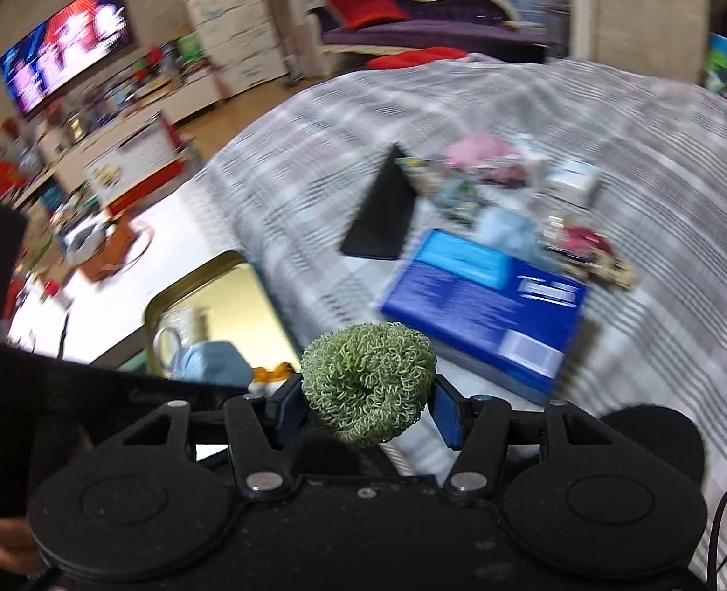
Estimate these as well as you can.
The picture puts point 588,382 at a depth of 0.241 meters.
The depth offset of point 469,9 relative to point 408,535 is 1.387 meters.
Along the camera's viewing axis, point 187,84 is 1.984 meters out.
From where the picture was taken, point 147,453 is about 0.057 meters away.
The front-to-back separation from the plaid cloth at pixel 593,106 back to point 382,59 is 0.659 meters.
